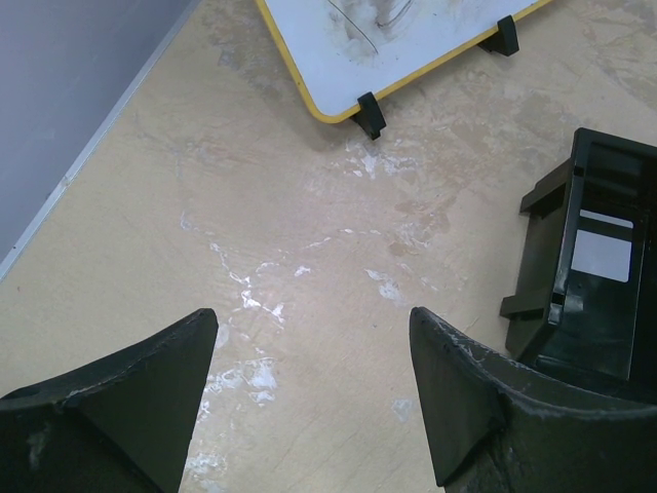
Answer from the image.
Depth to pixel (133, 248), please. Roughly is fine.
About 13 inches.
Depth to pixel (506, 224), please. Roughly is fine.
About 13 inches.
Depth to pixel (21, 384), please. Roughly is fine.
About 12 inches.
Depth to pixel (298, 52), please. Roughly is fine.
About 12 inches.
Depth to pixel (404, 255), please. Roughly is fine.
About 13 inches.
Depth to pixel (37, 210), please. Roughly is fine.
About 14 inches.
